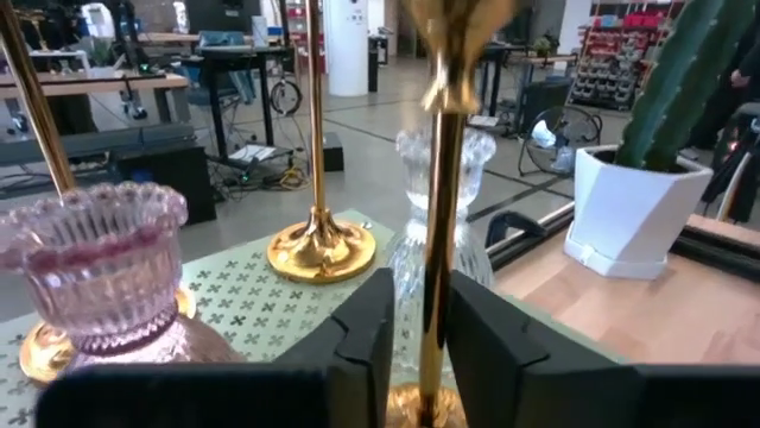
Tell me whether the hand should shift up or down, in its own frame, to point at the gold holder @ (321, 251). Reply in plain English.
For pointing at the gold holder @ (321, 251), the required vertical shift in the tool frame is down.

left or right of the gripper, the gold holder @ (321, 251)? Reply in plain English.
Measured against the claw, the gold holder @ (321, 251) lies left.

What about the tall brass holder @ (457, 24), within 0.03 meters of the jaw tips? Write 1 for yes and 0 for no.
0

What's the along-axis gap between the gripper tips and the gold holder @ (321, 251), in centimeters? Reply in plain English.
Only counting the approach direction, the gold holder @ (321, 251) is forward of the fingertip plane by 10.6 centimeters.

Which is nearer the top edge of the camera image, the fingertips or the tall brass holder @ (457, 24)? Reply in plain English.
The tall brass holder @ (457, 24) is nearer the top of the camera image than the fingertips.

